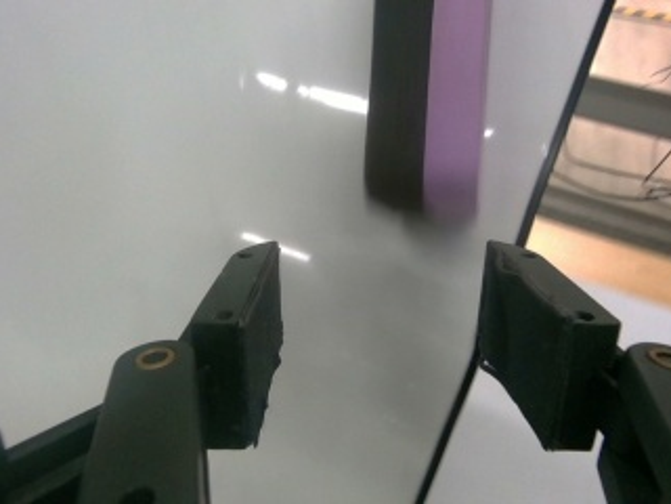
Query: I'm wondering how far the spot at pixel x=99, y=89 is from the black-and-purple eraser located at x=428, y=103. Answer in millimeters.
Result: 149
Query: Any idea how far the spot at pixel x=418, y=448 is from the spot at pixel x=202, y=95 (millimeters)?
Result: 159
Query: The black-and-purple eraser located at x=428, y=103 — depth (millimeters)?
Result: 153
